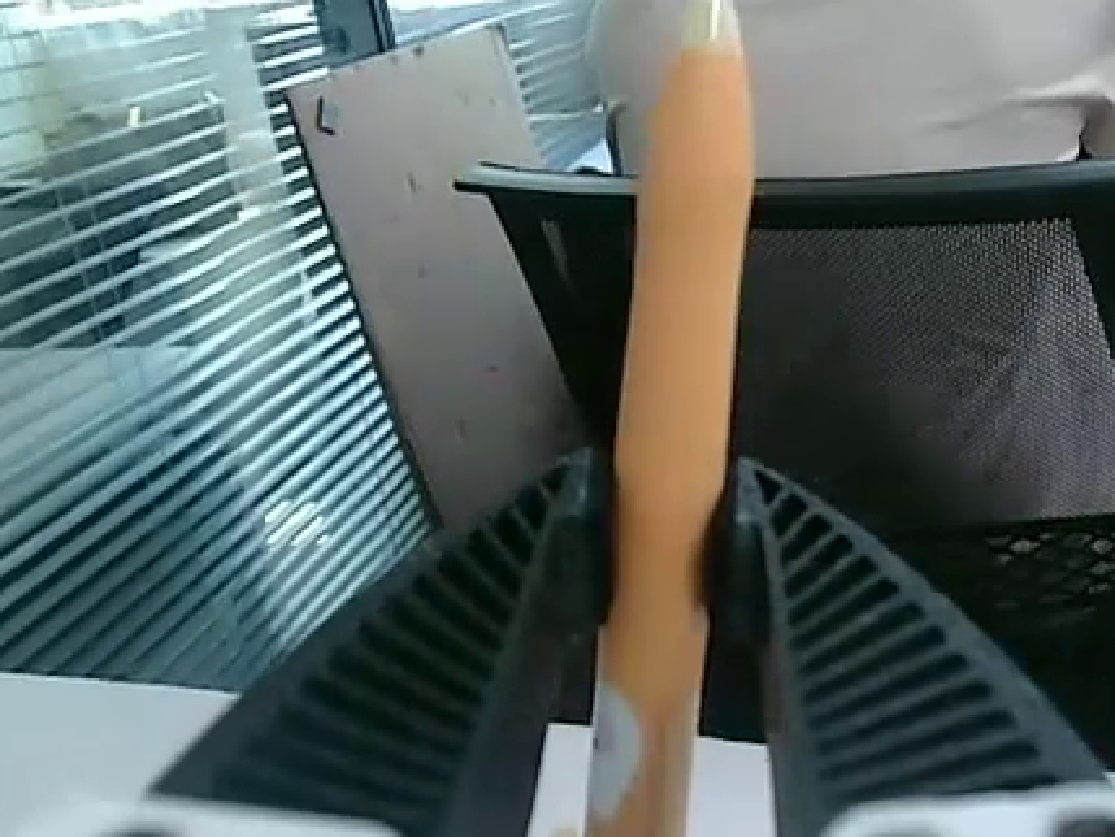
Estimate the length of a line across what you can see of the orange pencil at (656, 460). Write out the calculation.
Physical size ≈ 1.3 cm
Edge pixels: (616, 456), (727, 467)
Apparent size = √((727 − 616)² + (467 − 456)²) = 112 px
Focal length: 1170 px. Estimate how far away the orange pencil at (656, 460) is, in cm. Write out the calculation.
Distance = focal length × physical size / apparent size = 1170 × 1.3 / 112 = 13.6 cm
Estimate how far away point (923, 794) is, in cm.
8.4
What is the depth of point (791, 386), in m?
0.815
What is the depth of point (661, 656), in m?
0.131
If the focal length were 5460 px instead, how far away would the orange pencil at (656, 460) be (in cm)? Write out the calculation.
Distance = focal length × physical size / apparent size = 5460 × 1.3 / 112 = 63.4 cm
